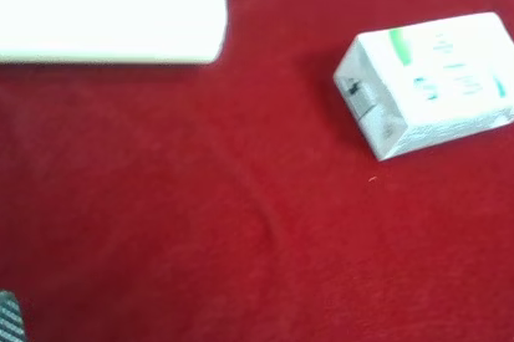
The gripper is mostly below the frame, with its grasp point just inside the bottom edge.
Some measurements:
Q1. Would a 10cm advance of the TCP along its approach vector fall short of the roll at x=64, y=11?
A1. yes

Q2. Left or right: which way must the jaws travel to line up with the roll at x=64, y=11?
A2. left

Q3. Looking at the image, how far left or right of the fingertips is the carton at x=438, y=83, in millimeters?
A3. right 70mm

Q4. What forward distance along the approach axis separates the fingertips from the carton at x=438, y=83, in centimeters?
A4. 31.8cm

